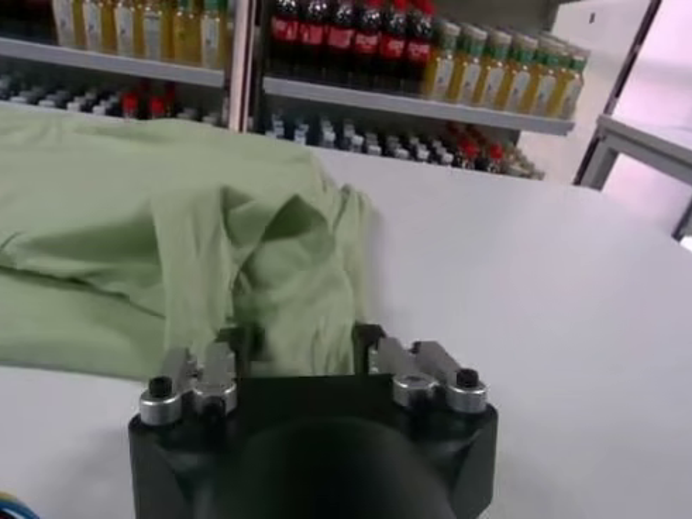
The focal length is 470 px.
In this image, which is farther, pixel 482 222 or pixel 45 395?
pixel 482 222

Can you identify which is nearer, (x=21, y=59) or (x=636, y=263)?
(x=636, y=263)

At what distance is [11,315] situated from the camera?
20.8 cm

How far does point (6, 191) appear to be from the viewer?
0.301 meters

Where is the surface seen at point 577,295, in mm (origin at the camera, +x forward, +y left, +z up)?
(328, -157, -25)

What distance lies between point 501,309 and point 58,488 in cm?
24.3

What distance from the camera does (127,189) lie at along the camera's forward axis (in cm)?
33.1

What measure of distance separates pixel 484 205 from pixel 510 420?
0.270 meters

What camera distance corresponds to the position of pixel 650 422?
231mm

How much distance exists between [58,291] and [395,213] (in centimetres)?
25.4

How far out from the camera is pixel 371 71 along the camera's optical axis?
4.172 feet

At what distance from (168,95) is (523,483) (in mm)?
1411

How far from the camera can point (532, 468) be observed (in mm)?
192

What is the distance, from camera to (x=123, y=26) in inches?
45.12

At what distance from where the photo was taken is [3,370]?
181mm

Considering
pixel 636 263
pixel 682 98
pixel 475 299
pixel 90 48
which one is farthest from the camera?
pixel 682 98

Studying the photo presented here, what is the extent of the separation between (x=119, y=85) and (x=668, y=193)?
7.611 ft

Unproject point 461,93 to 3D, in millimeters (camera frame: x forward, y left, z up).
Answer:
(1305, -313, 453)

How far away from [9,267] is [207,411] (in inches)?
6.43

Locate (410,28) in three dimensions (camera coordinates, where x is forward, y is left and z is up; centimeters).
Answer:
(123.0, -16.6, 59.8)

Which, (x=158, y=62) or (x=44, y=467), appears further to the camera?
(x=158, y=62)

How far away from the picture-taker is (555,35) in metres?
1.504

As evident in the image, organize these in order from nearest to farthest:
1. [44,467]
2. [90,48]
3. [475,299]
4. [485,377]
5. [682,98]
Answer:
[44,467]
[485,377]
[475,299]
[90,48]
[682,98]
